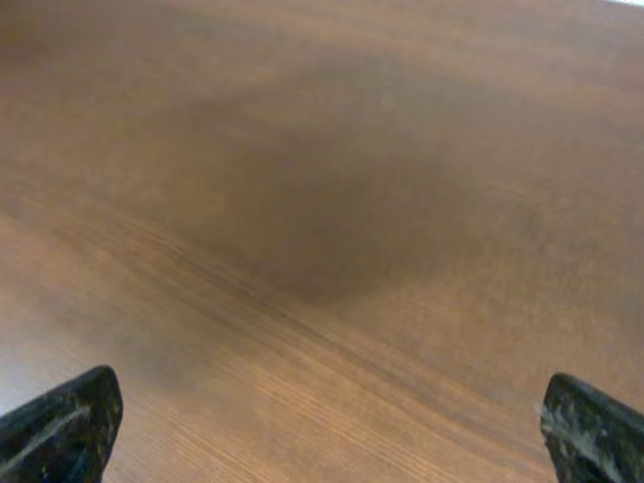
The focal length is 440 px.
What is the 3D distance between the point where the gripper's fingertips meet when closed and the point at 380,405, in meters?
0.18

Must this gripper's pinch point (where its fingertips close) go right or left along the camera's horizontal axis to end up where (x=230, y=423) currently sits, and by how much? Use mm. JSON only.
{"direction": "left", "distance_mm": 60}

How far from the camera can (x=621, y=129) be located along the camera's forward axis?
1.085 ft

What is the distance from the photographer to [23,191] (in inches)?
15.08

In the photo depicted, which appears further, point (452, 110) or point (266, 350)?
point (452, 110)

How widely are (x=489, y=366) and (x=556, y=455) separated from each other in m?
0.19

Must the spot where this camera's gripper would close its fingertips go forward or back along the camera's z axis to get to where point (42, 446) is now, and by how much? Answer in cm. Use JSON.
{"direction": "back", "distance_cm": 2.4}

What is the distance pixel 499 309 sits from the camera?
28.1 centimetres

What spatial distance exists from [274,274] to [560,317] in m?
0.19

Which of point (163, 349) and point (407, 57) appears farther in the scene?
point (407, 57)

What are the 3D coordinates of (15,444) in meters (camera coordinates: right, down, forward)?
(-0.046, 0.030, 0.066)

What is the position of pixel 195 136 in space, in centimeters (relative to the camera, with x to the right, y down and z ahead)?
(-11.1, -9.3, 38.6)

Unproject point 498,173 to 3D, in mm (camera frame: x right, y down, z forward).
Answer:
(135, -52, 327)

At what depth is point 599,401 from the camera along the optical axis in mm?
76

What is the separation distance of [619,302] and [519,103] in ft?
0.58

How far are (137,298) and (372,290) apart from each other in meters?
0.17

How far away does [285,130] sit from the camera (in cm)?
37.5

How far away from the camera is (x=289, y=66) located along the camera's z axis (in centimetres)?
41.1

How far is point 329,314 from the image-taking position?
295mm

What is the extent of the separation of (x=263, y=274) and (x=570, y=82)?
300 mm

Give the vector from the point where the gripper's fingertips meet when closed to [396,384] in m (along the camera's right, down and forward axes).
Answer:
(0.043, 0.054, 0.174)

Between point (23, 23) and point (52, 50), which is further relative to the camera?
point (23, 23)

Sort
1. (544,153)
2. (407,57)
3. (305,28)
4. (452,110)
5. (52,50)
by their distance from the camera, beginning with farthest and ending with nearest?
(52,50) → (305,28) → (407,57) → (452,110) → (544,153)

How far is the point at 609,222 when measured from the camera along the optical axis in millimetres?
298

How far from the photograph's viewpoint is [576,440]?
8.2cm

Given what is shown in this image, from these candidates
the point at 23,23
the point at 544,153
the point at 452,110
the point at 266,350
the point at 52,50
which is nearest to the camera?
the point at 266,350

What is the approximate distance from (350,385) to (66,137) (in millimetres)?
342
